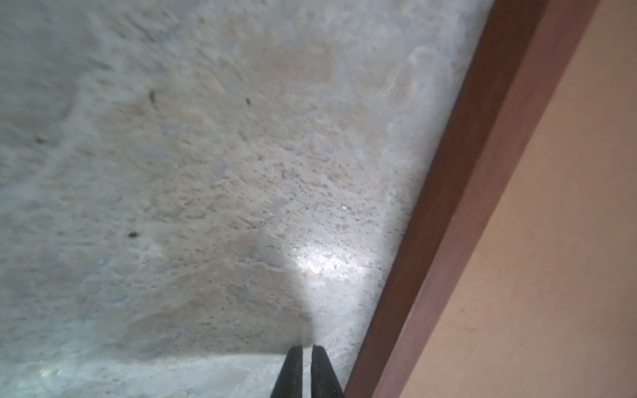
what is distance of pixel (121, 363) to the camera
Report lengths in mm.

Pixel (121, 363) sits about 74 mm away.

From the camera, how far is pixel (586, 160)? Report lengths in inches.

Close to 4.2 in.

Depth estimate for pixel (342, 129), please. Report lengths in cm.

Pixel (342, 129) sits about 7.1 cm away.

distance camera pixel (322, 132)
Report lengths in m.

0.070 m or so.

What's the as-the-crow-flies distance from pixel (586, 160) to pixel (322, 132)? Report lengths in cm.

About 11.5 cm.

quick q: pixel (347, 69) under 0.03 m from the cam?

no

